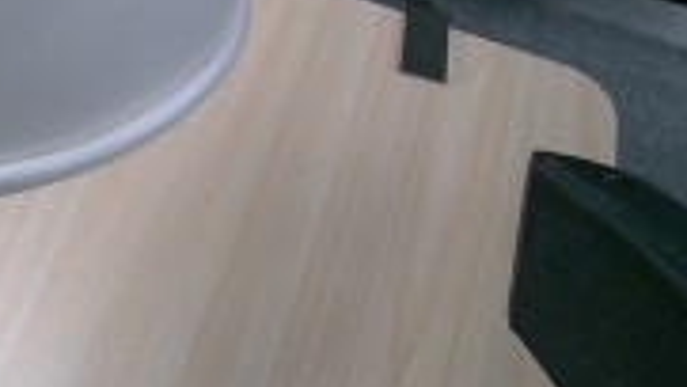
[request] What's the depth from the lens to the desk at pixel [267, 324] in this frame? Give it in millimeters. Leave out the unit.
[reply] 282
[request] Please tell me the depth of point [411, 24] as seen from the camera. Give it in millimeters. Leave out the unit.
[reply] 391
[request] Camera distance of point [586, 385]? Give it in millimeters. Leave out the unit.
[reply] 96
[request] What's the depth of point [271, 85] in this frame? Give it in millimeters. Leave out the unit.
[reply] 347
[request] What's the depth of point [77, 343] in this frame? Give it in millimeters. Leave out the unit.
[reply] 257
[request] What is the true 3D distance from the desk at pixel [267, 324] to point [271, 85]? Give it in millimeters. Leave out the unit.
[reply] 111
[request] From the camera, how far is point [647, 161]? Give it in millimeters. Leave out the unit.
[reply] 1354
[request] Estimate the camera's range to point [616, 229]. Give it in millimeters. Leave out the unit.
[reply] 89
